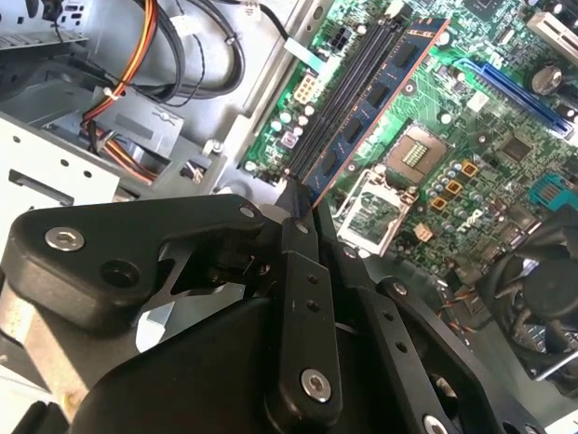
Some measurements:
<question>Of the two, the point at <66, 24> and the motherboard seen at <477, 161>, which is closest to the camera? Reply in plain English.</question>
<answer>The point at <66, 24> is in front.</answer>
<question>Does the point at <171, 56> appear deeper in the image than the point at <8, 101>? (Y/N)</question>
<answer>Y</answer>
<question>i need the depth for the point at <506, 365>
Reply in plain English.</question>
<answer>I'd say 27.3 centimetres.</answer>
